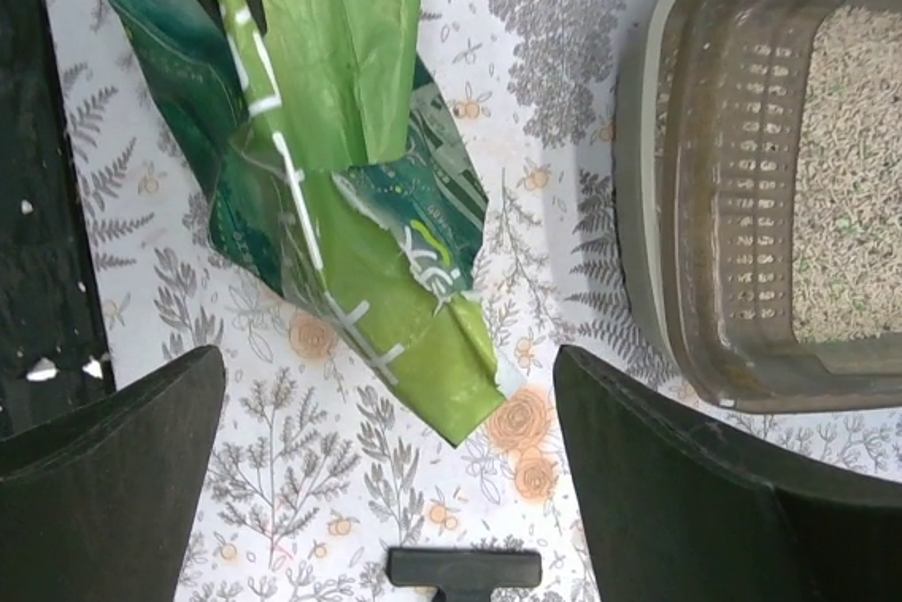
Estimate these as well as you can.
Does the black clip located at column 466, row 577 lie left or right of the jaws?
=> Right
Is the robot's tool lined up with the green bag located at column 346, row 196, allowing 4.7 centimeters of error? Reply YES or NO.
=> YES
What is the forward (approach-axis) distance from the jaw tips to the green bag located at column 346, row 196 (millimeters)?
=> 78 millimeters
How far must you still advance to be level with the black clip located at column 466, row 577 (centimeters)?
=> 2.6 centimeters
